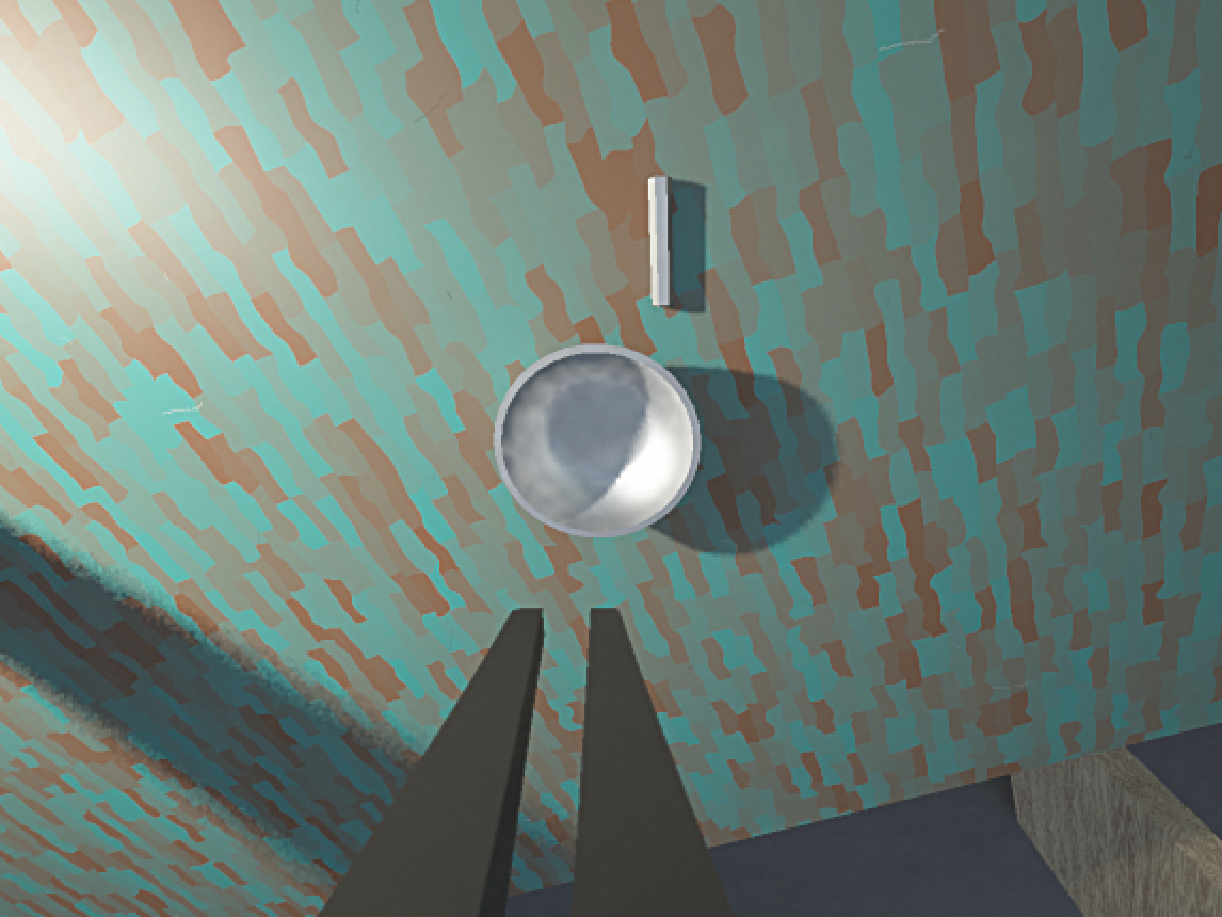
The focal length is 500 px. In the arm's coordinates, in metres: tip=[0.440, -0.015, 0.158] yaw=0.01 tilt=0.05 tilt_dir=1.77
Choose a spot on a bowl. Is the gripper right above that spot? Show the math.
Bowl: at (598, 440)
Going straight down, the gripper lands at: (593, 423)
Offset right in the image ~ 0.002 m
Offset up in the image ~ -0.008 m
Image right, in the arm's axes = (cos(yaw), sin(yaw)) = (cos(0.01), sin(0.01)) = (1.000, 0.010)
Image up, in the arm's axes = (-sin(yaw), cos(yaw)) = (-0.010, 1.000)
Move = offset right * image right + offset up * image up = 0.002 * (1.000, 0.010) + (-0.008) * (-0.010, 1.000) = (0.002, -0.008) m
Target = tip + move = (0.440, -0.015) + (0.002, -0.008) = (0.442, -0.023) m
Length of the move = sqrt(0.002**2 + (-0.008)**2) = 0.008 m
Lined up (within 0.02 m)? 0.008 < 0.02, so yes
